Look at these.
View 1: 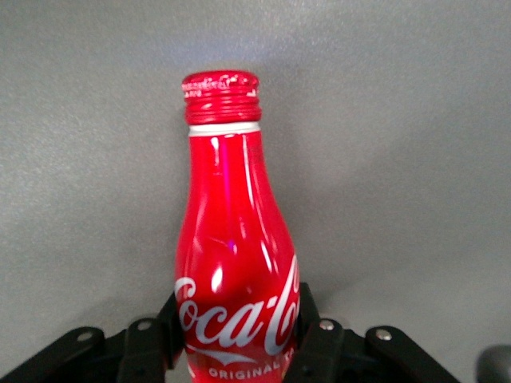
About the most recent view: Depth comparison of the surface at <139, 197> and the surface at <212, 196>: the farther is the surface at <139, 197>.
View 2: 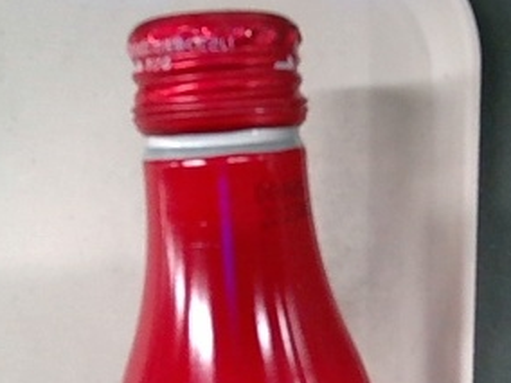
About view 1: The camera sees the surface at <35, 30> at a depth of 12 centimetres.
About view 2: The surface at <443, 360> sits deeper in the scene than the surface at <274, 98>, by 6 centimetres.
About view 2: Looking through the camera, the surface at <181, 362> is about 11 centimetres away.
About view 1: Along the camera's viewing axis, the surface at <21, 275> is 15 centimetres out.
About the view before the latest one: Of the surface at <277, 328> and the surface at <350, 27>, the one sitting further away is the surface at <350, 27>.
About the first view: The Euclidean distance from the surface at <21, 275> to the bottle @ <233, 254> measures 11 centimetres.
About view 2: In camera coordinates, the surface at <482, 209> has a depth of 17 centimetres.
